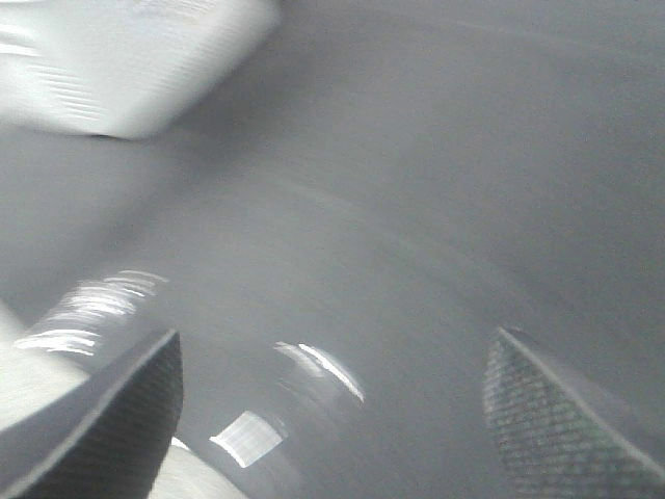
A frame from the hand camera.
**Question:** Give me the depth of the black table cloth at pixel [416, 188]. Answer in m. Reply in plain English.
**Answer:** In this image, the depth of the black table cloth at pixel [416, 188] is roughly 0.478 m.

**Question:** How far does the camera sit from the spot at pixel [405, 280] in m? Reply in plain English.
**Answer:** The scene depth at the spot at pixel [405, 280] is 0.418 m.

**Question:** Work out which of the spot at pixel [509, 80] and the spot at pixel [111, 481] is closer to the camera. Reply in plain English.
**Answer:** The spot at pixel [509, 80] and the spot at pixel [111, 481] differ in depth, and the closer of them is the spot at pixel [111, 481].

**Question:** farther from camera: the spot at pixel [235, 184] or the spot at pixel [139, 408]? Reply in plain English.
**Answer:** Between the spot at pixel [235, 184] and the spot at pixel [139, 408], the one lying at greater depth is the spot at pixel [235, 184].

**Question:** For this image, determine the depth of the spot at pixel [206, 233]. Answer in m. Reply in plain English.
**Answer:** The distance between the lens and the spot at pixel [206, 233] is 0.490 m.

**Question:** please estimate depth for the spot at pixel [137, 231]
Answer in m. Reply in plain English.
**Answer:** The spot at pixel [137, 231] sits 0.508 m from the camera.

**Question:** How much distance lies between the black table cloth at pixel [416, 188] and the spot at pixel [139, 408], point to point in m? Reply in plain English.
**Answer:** The vector from the black table cloth at pixel [416, 188] to the spot at pixel [139, 408] has a length of 0.405 m.

